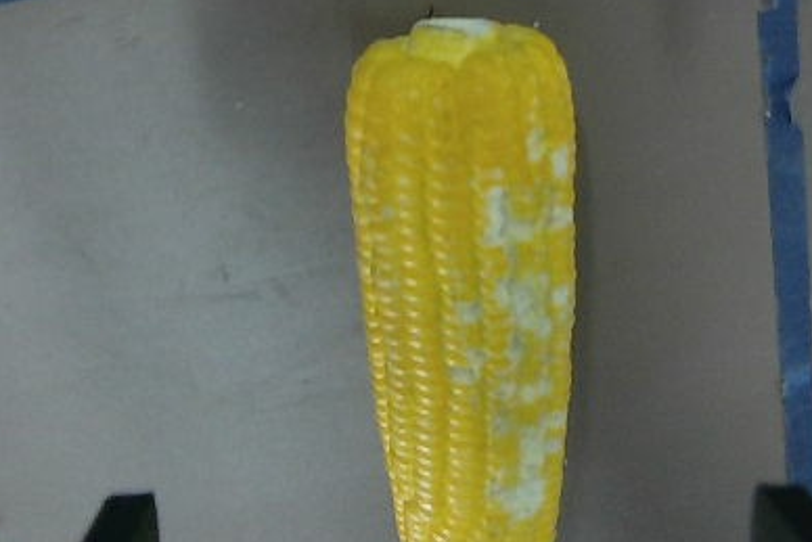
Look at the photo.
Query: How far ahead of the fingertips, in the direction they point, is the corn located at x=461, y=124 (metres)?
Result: Approx. 0.045 meters.
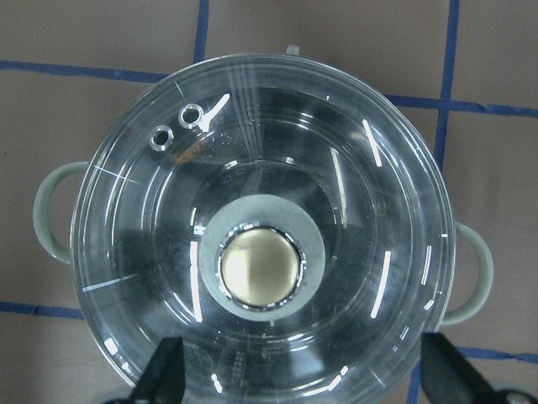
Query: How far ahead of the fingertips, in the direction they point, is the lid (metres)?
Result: Approx. 0.038 meters.
